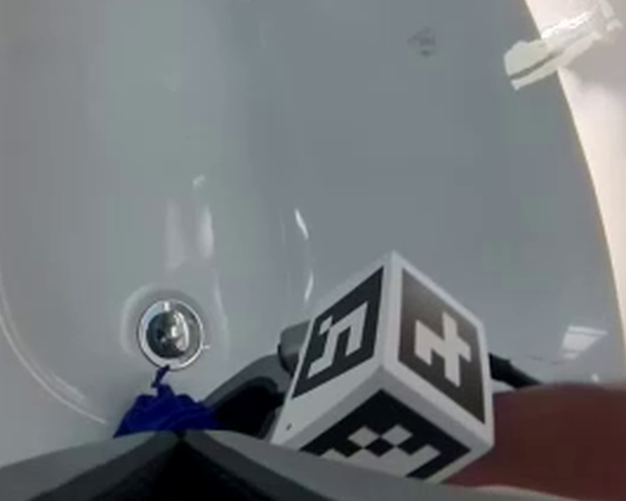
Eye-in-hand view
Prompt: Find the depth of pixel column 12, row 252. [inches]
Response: 9.7 inches

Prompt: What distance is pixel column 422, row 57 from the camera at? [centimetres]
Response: 43.2 centimetres

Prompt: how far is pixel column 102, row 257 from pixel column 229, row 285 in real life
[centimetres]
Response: 13.8 centimetres

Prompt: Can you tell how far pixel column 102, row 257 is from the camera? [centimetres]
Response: 30.1 centimetres

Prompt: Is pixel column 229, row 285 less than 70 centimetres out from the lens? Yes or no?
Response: Yes

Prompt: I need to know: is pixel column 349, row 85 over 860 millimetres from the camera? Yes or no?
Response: No

